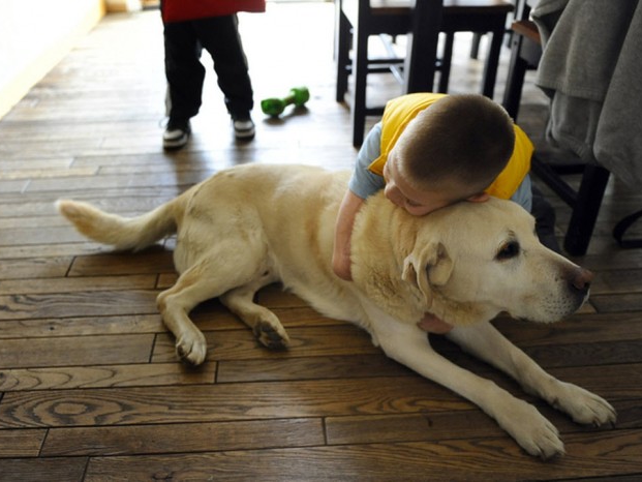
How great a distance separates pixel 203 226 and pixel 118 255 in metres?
0.54

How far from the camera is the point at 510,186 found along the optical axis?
143cm

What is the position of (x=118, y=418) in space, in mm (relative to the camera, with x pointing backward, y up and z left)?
(-1502, -511, 584)

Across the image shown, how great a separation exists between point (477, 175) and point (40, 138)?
300 centimetres

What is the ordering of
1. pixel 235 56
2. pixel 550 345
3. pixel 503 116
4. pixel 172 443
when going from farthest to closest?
1. pixel 235 56
2. pixel 550 345
3. pixel 172 443
4. pixel 503 116

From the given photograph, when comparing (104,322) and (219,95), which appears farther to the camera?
(219,95)

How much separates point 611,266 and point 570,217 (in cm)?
38

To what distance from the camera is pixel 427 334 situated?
5.46ft

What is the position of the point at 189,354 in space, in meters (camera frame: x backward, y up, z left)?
(-1.63, -0.35, 0.41)

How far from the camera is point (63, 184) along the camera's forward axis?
2.74 meters

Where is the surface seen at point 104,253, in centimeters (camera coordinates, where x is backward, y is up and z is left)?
(-220, -5, 91)

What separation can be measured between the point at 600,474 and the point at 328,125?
253 cm

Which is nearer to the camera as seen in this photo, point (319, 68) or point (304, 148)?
point (304, 148)

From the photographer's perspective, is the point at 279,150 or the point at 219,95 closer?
the point at 279,150

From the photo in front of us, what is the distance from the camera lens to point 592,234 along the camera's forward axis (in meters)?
2.26

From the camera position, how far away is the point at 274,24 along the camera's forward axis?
18.8ft

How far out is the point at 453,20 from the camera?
2671 millimetres

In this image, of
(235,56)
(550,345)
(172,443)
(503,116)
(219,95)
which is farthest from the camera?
(219,95)

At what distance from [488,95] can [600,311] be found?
157 cm

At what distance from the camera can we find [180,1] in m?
2.67

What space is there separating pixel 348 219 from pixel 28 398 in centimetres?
111

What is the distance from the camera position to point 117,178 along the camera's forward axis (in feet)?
9.19

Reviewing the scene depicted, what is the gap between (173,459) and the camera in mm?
1386
